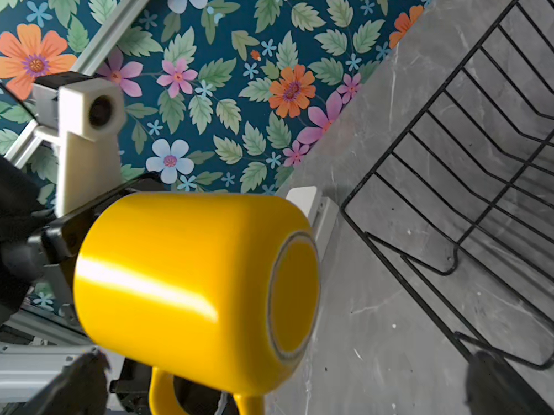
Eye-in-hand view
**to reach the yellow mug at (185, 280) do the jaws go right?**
no

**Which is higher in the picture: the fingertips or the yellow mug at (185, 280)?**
the yellow mug at (185, 280)

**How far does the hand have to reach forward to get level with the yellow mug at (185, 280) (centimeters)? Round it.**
5 cm

